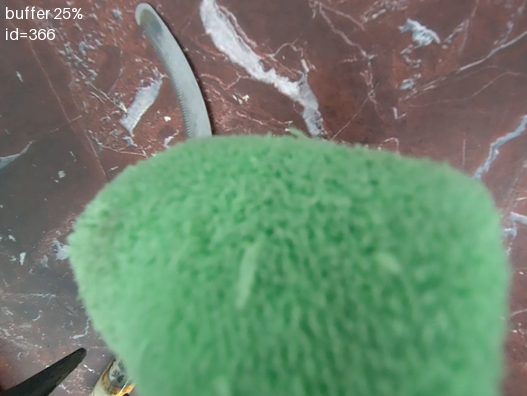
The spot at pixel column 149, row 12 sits 13.3 centimetres from the camera.
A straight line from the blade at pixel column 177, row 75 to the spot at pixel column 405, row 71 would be 10.6 centimetres long.
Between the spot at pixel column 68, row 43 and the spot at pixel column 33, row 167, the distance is 7.6 centimetres.
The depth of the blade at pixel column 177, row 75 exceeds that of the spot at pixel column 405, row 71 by 2.7 centimetres.
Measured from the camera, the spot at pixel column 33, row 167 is 18.4 centimetres away.
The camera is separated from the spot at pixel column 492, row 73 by 10.5 centimetres.
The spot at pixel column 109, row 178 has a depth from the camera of 17.2 centimetres.
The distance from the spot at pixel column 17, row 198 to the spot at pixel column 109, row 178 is 7.1 centimetres.
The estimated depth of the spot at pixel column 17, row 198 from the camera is 19.5 centimetres.
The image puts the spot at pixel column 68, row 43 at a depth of 14.9 centimetres.
